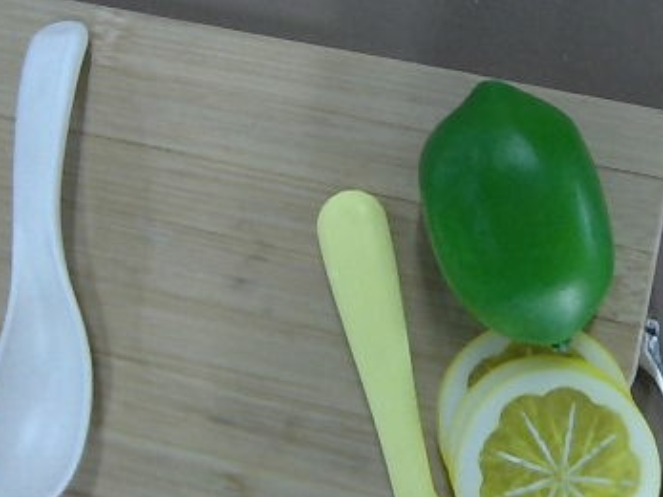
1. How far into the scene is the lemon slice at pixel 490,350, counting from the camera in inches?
10.3 in.
